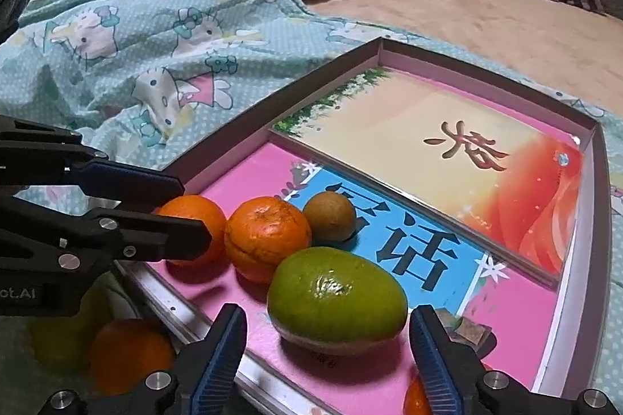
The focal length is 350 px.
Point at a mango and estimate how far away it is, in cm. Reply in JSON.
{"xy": [336, 301], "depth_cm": 11.8}
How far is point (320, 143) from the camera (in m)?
0.223
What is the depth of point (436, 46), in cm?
36.4
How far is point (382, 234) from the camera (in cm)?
18.6
